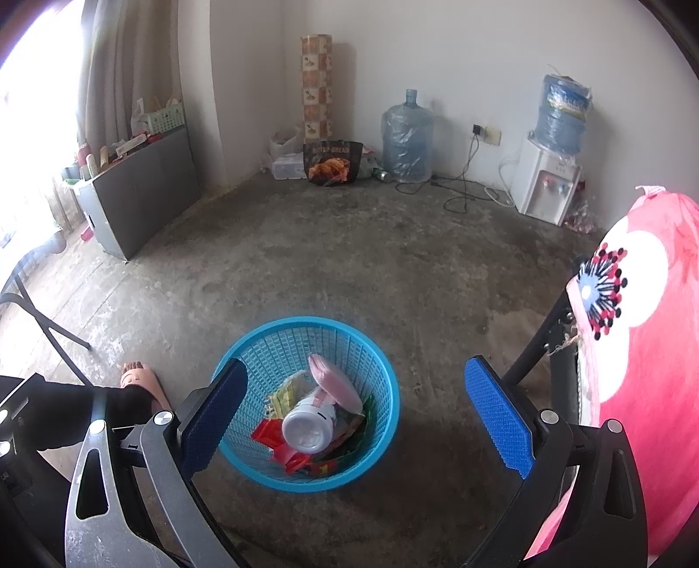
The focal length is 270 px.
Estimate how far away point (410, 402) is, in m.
0.509
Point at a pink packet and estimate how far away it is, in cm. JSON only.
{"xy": [333, 380], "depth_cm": 35.9}
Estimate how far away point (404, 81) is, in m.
1.100
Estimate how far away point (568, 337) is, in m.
0.287
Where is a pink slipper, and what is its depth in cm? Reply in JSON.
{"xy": [142, 378], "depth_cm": 45.2}
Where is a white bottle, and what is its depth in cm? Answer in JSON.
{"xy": [308, 426], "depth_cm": 29.3}
